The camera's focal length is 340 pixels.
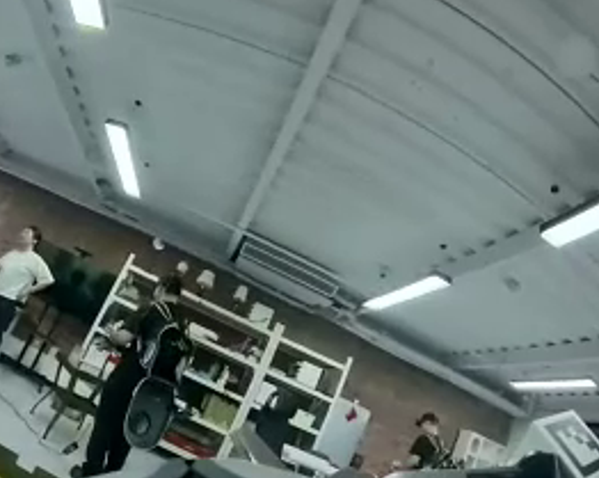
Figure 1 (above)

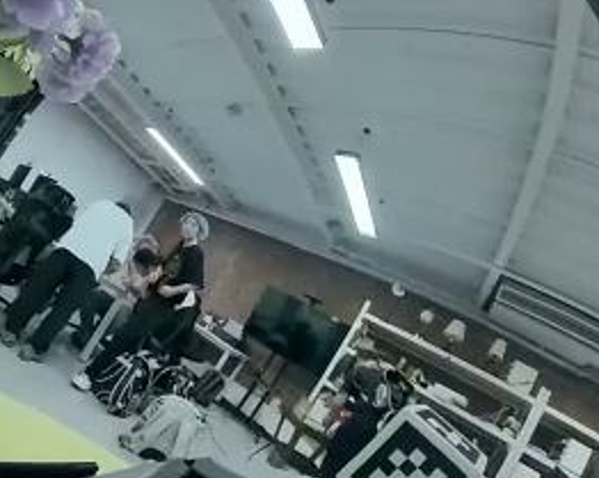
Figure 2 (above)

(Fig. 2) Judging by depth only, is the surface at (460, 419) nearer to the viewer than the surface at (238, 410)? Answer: yep
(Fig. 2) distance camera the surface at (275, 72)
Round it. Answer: The range from the camera to the surface at (275, 72) is 293 centimetres.
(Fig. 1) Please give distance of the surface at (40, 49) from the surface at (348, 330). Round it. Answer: The Euclidean distance from the surface at (40, 49) to the surface at (348, 330) measures 488 centimetres.
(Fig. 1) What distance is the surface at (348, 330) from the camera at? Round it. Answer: The image puts the surface at (348, 330) at a depth of 499 centimetres.
